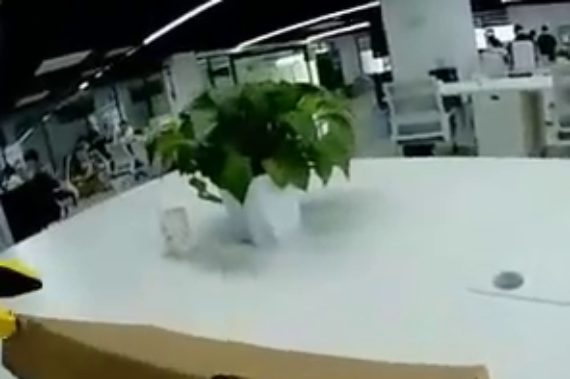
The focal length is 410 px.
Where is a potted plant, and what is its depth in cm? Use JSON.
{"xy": [249, 145], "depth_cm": 65.1}
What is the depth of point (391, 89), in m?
3.33
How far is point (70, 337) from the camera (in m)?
0.16
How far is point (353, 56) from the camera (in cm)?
560.7
